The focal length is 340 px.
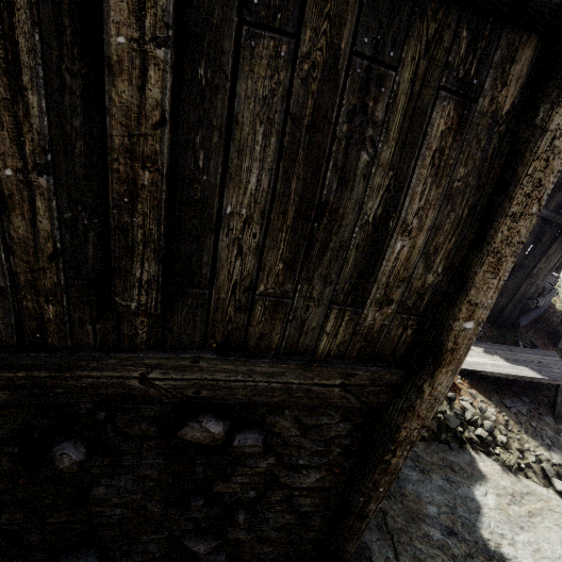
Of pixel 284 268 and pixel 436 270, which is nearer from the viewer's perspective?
pixel 284 268

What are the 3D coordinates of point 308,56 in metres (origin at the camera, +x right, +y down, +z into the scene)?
(0.11, -0.95, 1.40)

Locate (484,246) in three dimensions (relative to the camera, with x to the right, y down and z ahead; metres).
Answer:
(1.19, -0.21, 2.04)

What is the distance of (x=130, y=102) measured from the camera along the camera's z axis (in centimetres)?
127

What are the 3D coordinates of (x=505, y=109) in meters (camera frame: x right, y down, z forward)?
(1.12, -0.86, 1.70)

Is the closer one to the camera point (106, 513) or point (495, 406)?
point (106, 513)

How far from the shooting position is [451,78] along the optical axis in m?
1.57

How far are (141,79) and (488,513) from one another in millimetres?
6517

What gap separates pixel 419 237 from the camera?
1954mm

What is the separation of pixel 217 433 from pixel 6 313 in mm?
1489

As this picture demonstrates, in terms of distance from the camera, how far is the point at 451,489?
17.2ft

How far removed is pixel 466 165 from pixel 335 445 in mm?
2351

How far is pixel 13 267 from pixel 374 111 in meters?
1.87

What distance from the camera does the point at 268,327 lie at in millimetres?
2111

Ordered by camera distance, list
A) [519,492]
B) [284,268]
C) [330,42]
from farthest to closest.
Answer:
[519,492] > [284,268] > [330,42]

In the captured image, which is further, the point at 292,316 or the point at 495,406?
the point at 495,406

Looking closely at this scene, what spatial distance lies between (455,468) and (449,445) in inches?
16.2

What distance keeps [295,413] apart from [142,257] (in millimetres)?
1702

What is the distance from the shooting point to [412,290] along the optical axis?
2174 millimetres

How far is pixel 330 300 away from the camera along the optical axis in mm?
2079

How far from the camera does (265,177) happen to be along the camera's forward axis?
5.18ft

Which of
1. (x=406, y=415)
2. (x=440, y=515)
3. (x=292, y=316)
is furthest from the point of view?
(x=440, y=515)

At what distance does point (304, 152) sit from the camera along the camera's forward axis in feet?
5.14
